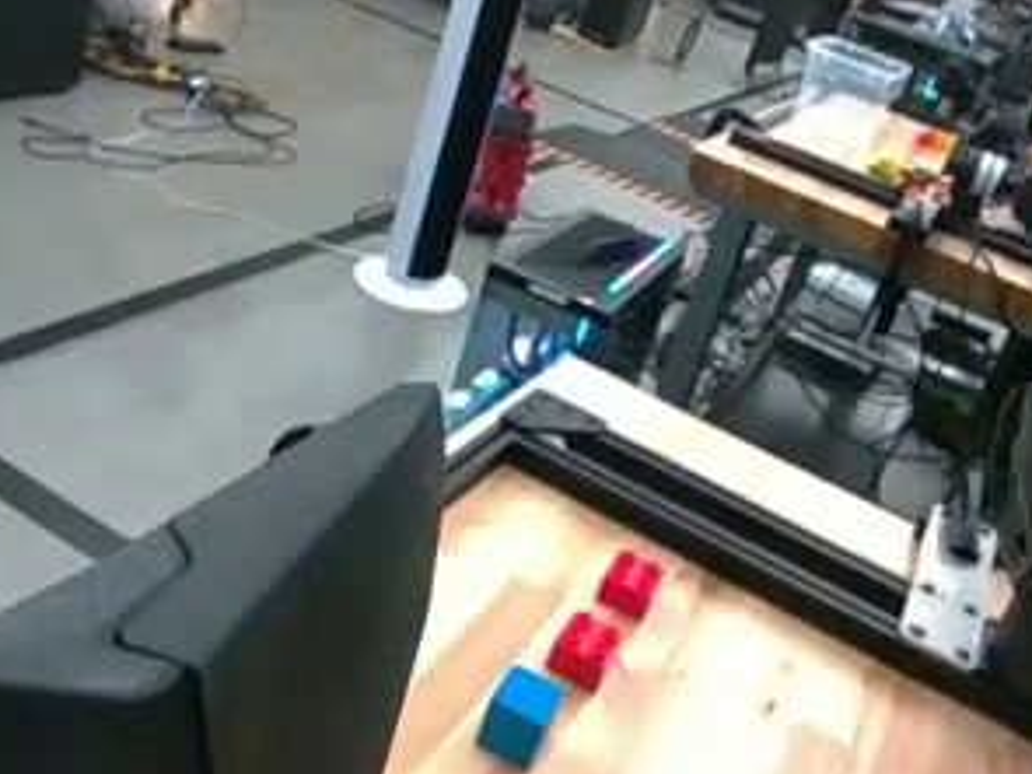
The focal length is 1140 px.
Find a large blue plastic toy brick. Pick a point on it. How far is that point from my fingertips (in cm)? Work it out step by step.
Where the fingertips would meet: pixel (745, 443), depth ≈ 11.0 cm
Large blue plastic toy brick: pixel (529, 695), depth ≈ 54.9 cm
Ahead = object depth − fingertip depth = 54.9 − 11.0 = 43.9 cm
Right of the fingertips ≈ -6.3 cm
Down from the fingertips ≈ 19.9 cm
Straight-line distance = √(ahead² + right² + down²) = √(43.9² + (-6.3)² + 19.9²) = 48.6 cm
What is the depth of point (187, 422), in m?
2.266
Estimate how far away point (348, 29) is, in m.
5.329
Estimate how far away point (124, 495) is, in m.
2.010
